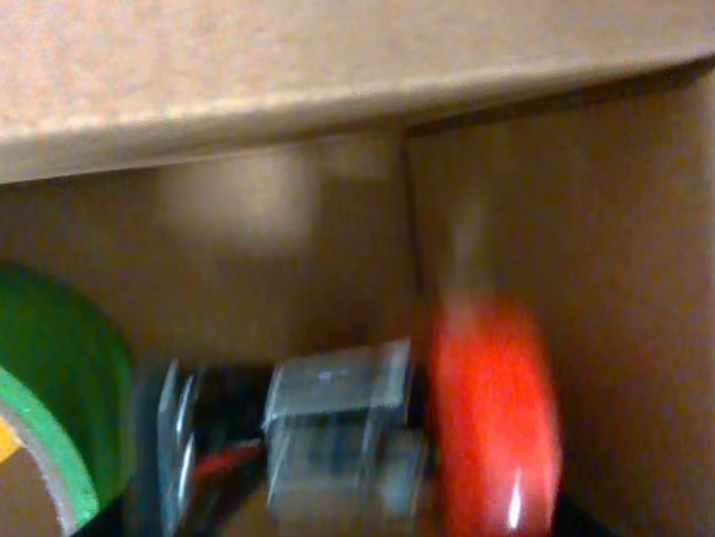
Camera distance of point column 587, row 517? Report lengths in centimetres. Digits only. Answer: 6.4
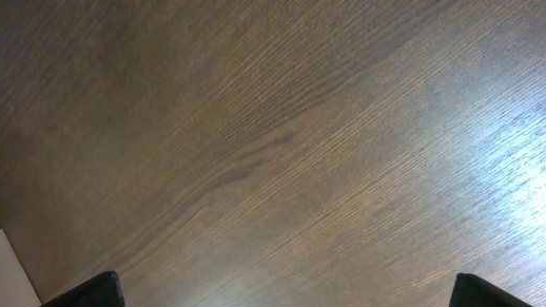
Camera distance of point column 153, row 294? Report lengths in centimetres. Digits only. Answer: 35.7
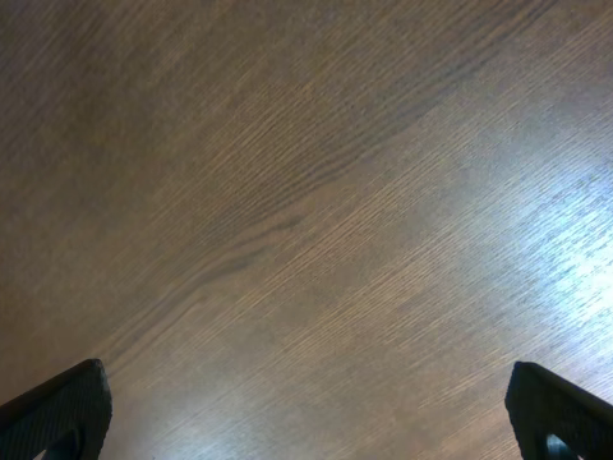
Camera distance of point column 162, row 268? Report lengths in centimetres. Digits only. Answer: 31.6
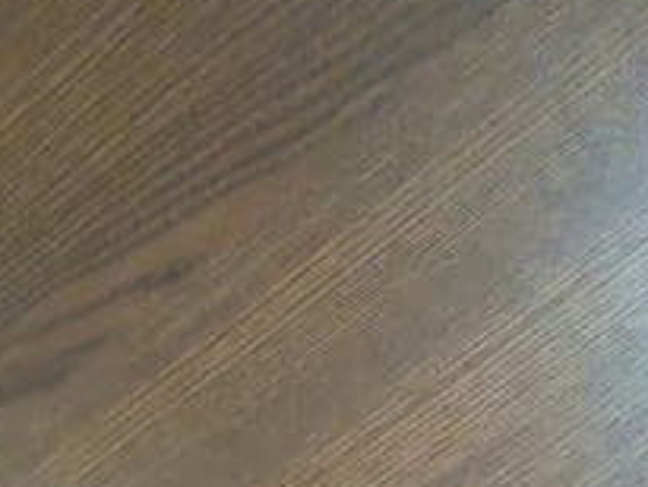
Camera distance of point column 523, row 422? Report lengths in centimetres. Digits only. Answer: 31.1
